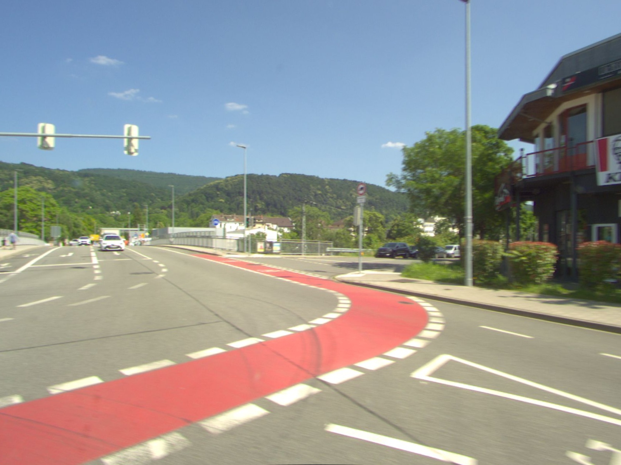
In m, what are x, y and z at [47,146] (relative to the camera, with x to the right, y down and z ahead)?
(-10.70, -3.36, 15.67)

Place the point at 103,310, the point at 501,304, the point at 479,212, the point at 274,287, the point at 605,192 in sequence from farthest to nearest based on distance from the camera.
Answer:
the point at 479,212, the point at 605,192, the point at 274,287, the point at 501,304, the point at 103,310

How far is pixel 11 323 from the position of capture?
674 centimetres

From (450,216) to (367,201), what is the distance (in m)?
8.44

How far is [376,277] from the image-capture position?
1529 centimetres

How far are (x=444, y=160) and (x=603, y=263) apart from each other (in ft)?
37.2

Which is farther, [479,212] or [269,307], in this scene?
[479,212]

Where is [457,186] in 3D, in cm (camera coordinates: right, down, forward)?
(731, -220, 1889)

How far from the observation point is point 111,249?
33680mm

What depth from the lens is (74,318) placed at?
7.16 meters

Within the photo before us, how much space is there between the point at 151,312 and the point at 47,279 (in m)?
8.75

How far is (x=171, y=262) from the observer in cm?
2230

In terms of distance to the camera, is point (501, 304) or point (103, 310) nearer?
point (103, 310)

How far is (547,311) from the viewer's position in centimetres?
831

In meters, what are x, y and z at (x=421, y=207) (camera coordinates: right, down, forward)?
(6.19, -1.34, 21.17)

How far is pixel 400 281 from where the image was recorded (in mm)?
13923

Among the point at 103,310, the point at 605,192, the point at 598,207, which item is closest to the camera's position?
the point at 103,310

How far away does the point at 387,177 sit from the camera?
2242 centimetres

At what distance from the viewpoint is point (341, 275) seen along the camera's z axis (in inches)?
694

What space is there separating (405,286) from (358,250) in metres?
26.8

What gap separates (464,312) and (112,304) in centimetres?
792

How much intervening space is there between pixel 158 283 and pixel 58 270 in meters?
8.12

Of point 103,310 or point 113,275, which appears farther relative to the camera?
point 113,275
